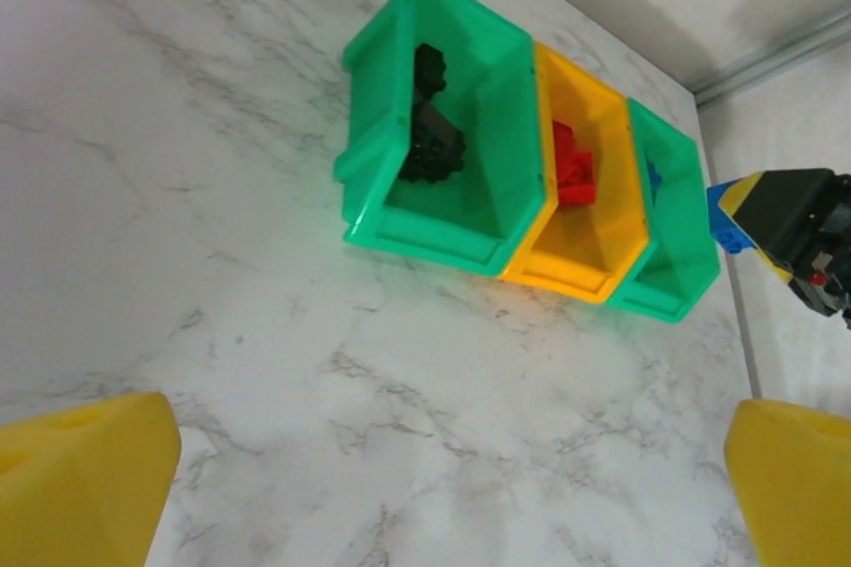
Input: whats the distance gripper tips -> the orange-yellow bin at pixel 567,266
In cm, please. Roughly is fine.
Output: 33 cm.
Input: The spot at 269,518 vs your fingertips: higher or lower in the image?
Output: Lower.
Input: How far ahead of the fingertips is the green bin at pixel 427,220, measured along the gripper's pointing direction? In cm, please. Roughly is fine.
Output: 24 cm.
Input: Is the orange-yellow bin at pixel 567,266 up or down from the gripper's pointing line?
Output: Down.
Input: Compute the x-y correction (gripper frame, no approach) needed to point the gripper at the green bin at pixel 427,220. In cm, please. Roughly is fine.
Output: 2 cm to the left, 8 cm down.
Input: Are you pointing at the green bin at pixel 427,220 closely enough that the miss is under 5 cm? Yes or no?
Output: No.
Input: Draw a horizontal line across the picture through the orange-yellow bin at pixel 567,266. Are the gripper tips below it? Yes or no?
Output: Yes.
